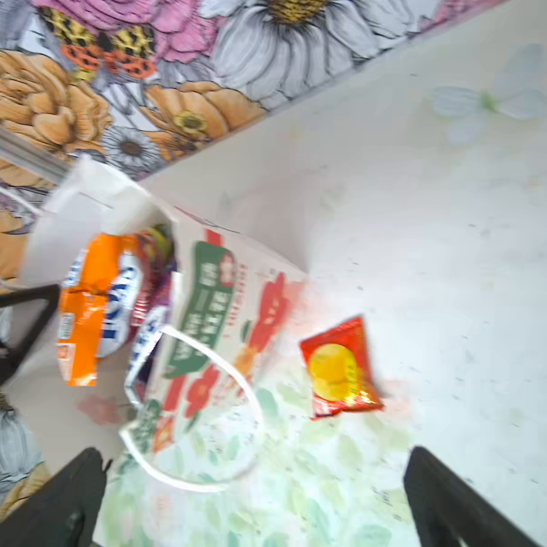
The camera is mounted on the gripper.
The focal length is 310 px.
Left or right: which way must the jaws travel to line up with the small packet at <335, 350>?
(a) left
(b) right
b

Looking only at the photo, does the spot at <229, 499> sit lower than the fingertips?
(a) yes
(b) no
a

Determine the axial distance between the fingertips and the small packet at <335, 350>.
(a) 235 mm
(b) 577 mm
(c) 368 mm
a

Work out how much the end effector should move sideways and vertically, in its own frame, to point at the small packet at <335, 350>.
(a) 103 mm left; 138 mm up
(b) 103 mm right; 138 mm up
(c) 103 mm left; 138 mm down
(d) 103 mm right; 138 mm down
d

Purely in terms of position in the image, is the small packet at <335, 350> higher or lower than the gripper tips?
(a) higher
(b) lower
a

